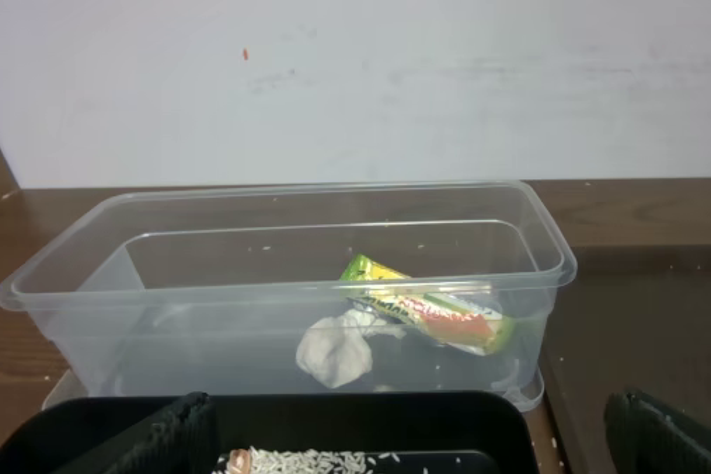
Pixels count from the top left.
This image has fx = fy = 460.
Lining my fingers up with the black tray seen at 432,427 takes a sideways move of 1.3 cm right.
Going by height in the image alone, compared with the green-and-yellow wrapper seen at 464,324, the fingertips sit lower.
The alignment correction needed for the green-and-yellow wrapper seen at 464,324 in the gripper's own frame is 3.1 cm right and 7.9 cm down.
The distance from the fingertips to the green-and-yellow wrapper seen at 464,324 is 16.8 cm.
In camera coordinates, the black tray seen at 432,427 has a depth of 26.5 cm.
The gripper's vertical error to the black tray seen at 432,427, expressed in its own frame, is 13.6 cm down.
